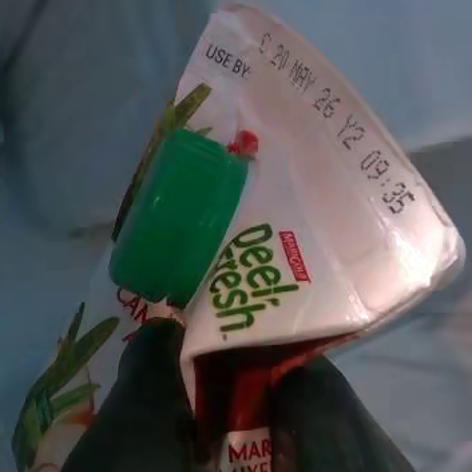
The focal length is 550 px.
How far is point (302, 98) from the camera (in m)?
0.076
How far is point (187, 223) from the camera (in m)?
0.074
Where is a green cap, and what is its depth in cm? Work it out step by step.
Position in the image: (179, 217)
Edge pixels: (143, 297), (214, 141)
Size in pixels = √((214 − 143)² + (297 − 141)²) = 171 px
Actual size ≈ 2.4 cm
Distance = focal length × actual size / size in pixels = 550 × 2.4 / 171 = 7.7 cm
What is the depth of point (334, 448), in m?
0.060
